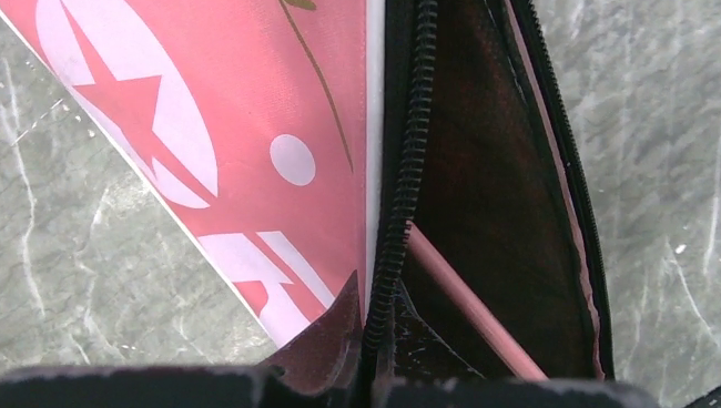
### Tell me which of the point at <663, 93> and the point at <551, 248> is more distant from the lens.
the point at <663, 93>

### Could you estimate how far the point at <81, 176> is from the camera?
approx. 0.258 meters

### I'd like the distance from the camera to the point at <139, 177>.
approx. 0.262 meters

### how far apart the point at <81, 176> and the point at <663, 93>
approx. 0.340 meters

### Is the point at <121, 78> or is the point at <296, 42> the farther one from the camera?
the point at <121, 78>

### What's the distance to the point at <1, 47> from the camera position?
approx. 0.242 meters

